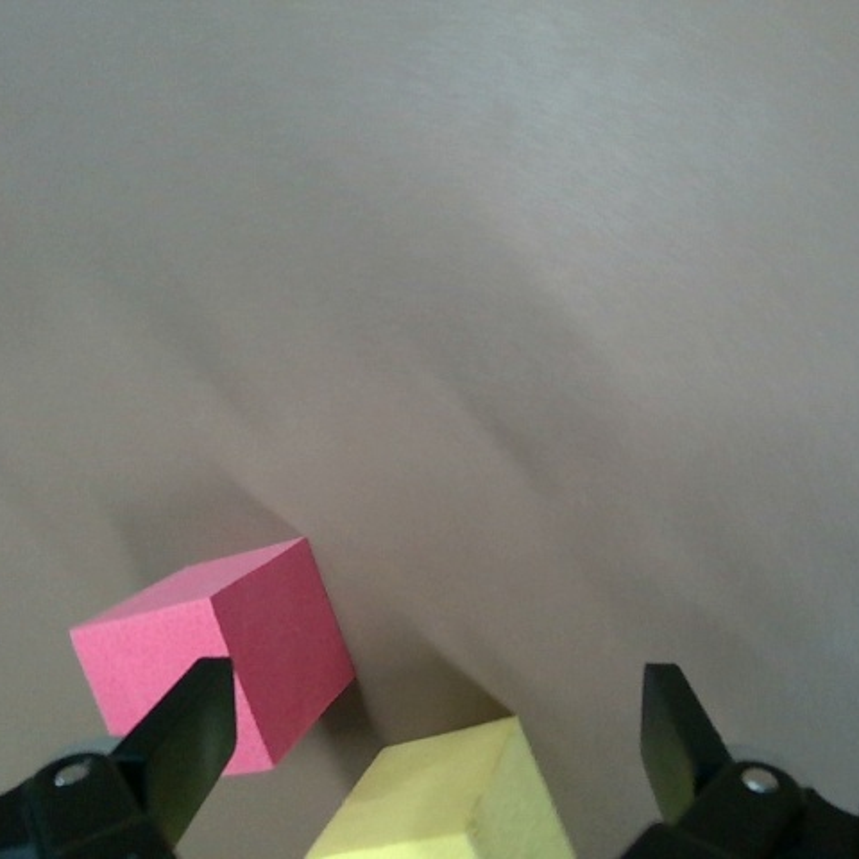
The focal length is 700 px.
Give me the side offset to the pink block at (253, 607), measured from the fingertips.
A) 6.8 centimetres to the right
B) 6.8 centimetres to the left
B
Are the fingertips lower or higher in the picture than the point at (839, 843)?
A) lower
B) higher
B
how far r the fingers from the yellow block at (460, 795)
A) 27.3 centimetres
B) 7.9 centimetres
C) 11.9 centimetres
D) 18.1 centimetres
B
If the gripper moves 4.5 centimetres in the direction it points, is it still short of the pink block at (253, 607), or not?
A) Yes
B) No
A
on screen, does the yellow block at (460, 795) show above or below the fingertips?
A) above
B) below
B
